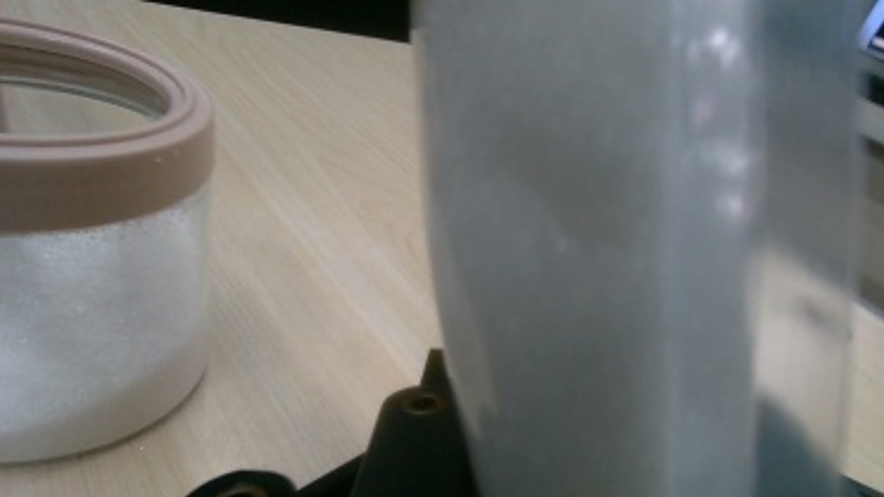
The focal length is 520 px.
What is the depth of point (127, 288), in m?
0.123
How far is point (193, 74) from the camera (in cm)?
35.8
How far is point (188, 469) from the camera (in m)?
0.150
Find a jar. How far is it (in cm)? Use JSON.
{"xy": [96, 250], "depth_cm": 11.1}
